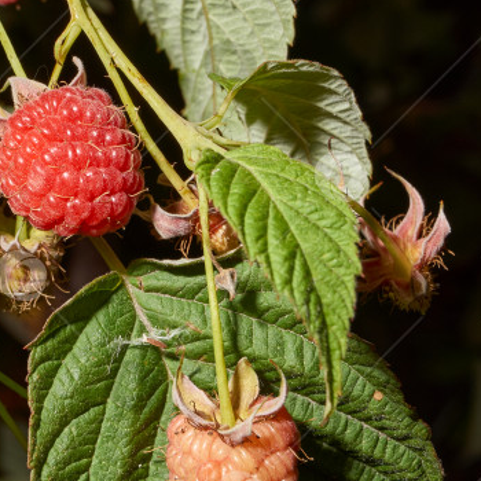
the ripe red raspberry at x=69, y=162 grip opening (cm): 2.0
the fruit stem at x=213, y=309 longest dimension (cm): 3.2
